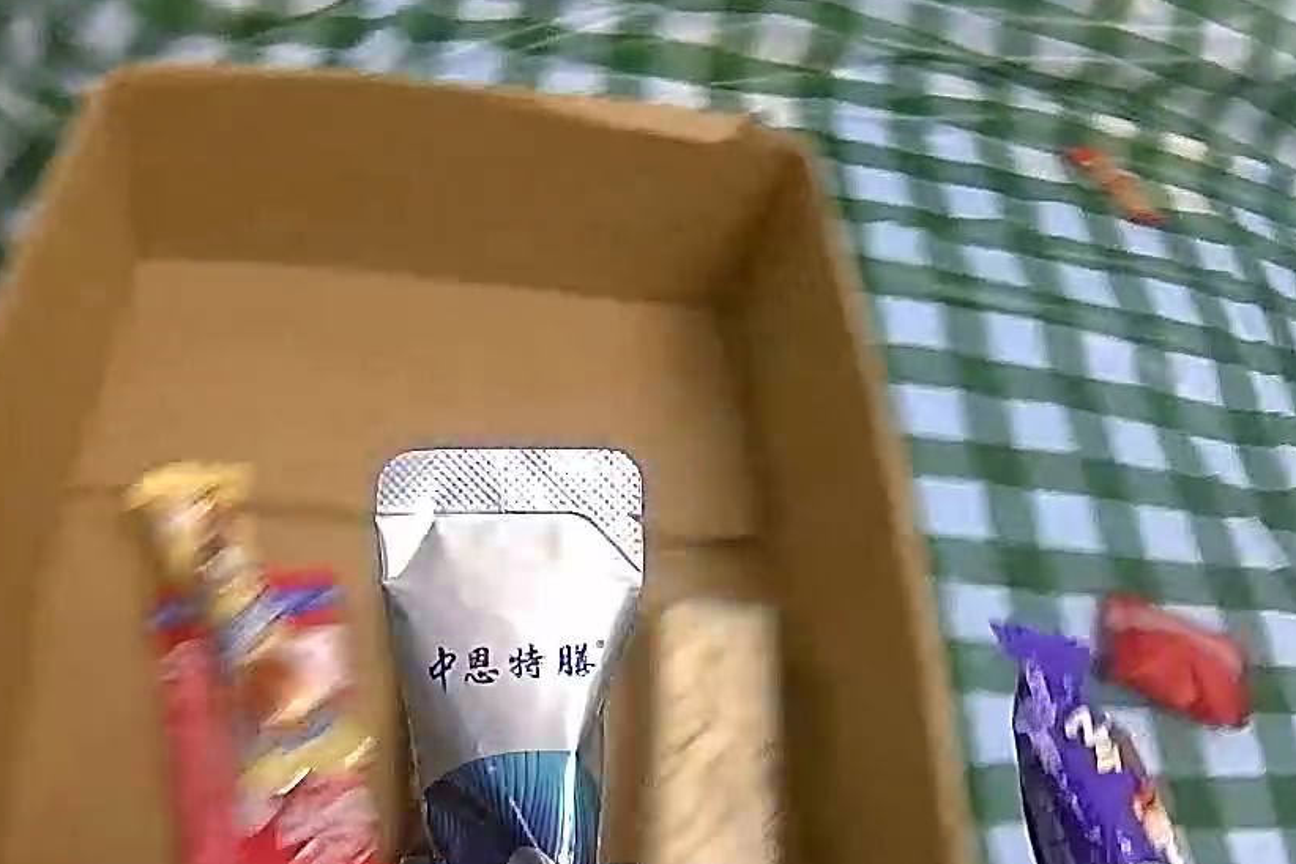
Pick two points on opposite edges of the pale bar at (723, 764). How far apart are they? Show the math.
True size ~ 4.3 cm
Endpoints: (647, 761), (781, 767)
Size in the image = sqrt((781 - 647)**2 + (767 - 761)**2) = 134 px
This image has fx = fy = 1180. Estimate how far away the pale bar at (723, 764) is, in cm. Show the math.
Depth = focal length * true size / size in the image = 1180 * 4.3 / 134 = 37.9 cm
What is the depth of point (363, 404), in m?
0.458
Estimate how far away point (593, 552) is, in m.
0.163
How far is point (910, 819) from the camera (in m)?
0.300
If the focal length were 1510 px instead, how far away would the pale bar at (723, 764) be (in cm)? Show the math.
Depth = focal length * true size / size in the image = 1510 * 4.3 / 134 = 48.5 cm
